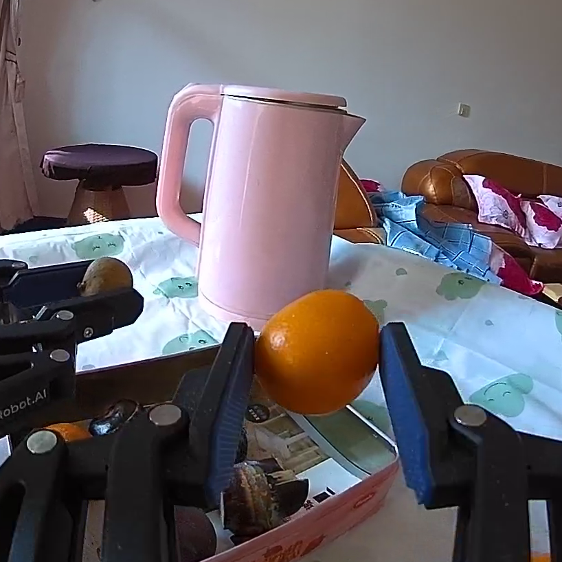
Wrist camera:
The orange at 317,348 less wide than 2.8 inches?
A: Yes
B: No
A: Yes
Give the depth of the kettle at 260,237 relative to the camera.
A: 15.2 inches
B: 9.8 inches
A: 15.2 inches
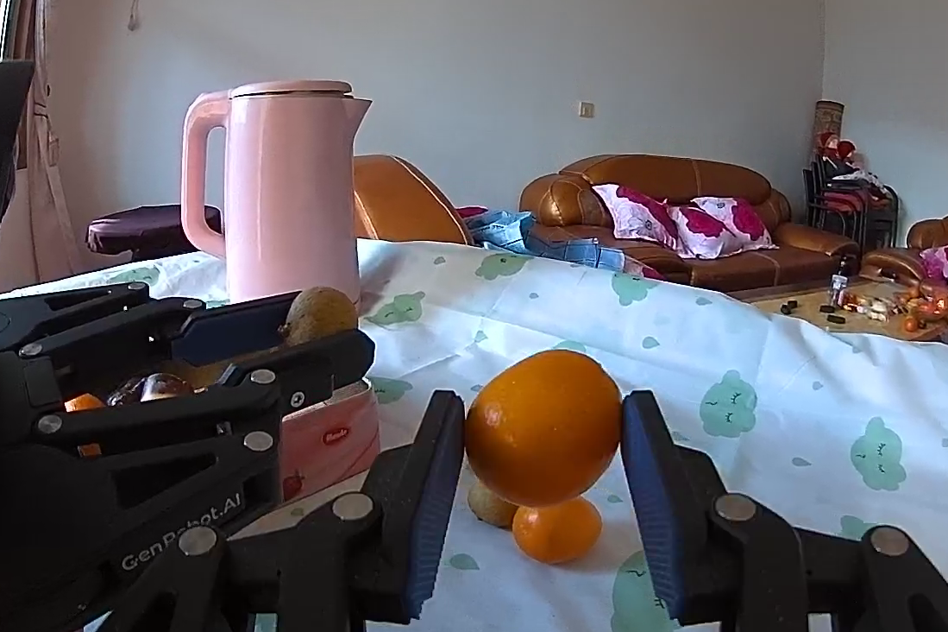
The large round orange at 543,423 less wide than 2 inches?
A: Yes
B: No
A: Yes
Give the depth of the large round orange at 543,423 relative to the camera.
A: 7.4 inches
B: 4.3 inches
B: 4.3 inches
